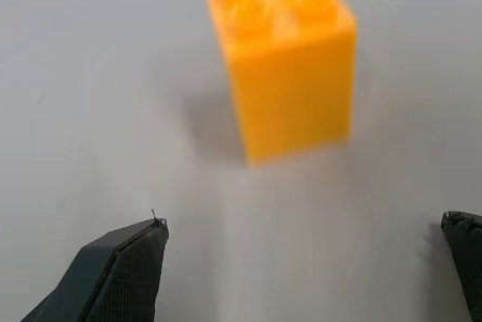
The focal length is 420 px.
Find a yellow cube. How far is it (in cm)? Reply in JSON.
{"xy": [284, 26], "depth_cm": 9.9}
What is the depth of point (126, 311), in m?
0.073
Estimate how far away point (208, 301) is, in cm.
10.4
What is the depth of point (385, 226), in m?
0.111
